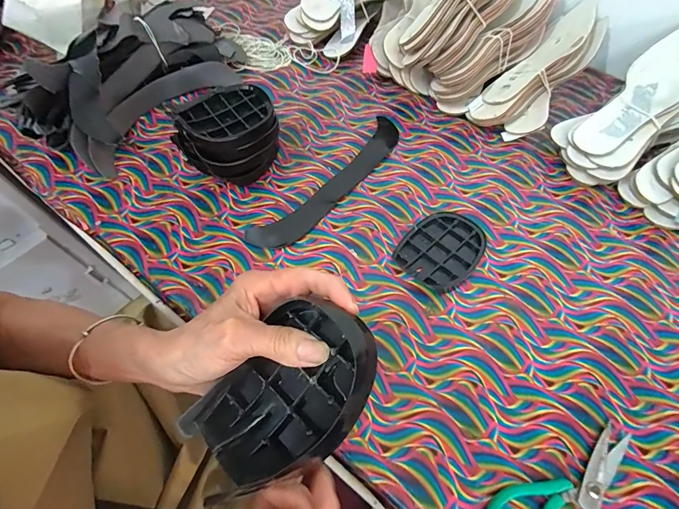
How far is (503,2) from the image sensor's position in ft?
1.843

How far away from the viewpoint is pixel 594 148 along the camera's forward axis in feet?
1.616

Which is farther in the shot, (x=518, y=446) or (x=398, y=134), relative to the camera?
(x=398, y=134)

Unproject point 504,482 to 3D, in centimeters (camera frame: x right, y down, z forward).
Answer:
(15.7, 21.7, 34.1)

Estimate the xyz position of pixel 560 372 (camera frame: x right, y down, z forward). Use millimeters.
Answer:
(241, 129, 392)

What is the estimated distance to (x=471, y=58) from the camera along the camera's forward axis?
52.9 centimetres

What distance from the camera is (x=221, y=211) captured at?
47.7 centimetres

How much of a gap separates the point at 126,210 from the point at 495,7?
624 mm

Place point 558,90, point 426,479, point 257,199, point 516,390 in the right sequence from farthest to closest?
point 558,90 → point 257,199 → point 516,390 → point 426,479

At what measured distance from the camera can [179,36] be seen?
55.3 cm

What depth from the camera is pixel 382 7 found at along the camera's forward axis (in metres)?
0.666

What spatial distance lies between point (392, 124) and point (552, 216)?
10.55 inches

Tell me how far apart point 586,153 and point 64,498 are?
2.179 ft

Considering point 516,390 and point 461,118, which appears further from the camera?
point 461,118

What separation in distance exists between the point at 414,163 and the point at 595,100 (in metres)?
0.359

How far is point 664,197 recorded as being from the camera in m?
0.478

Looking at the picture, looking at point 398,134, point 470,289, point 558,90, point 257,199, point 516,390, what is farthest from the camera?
point 558,90

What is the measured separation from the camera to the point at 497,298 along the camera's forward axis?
43.0cm

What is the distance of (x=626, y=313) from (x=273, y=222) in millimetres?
443

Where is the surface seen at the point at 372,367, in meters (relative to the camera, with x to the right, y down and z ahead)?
(0.020, 0.070, 0.223)

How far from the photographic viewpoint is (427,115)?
581 millimetres

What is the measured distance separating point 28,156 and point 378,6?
0.627 meters
